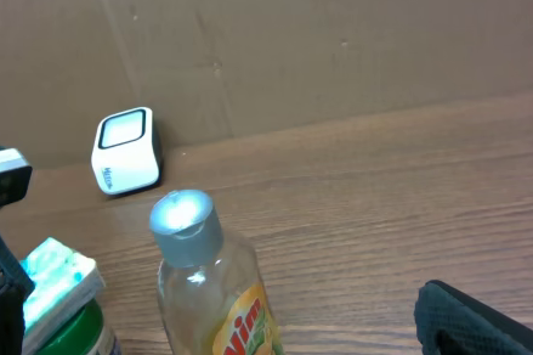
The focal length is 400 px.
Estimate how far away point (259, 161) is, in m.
0.553
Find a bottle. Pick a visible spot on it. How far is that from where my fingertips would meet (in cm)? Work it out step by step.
Where the fingertips would meet: at (227, 298), depth ≈ 9.5 cm
Bottle: at (214, 306), depth ≈ 18.6 cm
Ahead = object depth − fingertip depth = 18.6 − 9.5 = 9.1 cm
Right of the fingertips ≈ -0.7 cm
Down from the fingertips ≈ 3.7 cm
Distance = √(ahead² + right² + down²) = √(9.1² + (-0.7)² + 3.7²) = 9.8 cm
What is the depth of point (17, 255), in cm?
49.8
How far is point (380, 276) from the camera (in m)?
0.321
